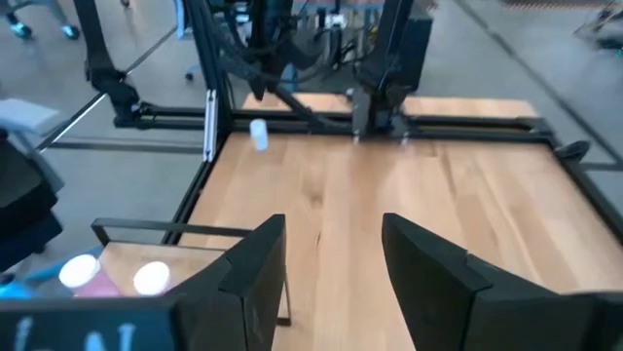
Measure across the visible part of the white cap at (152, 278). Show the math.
Actual size ~ 2.9 cm
Edges: (133, 278), (169, 278)
Apparent size = 169 - 133 = 36 px
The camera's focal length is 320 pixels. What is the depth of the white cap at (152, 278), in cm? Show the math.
Depth = focal length * actual size / apparent size = 320 * 2.9 / 36 = 25.8 cm
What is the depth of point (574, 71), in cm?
283.5
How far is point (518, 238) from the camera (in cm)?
51.7
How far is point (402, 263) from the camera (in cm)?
9.4
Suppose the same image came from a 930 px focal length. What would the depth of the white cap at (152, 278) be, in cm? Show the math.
Depth = focal length * actual size / apparent size = 930 * 2.9 / 36 = 74.9 cm
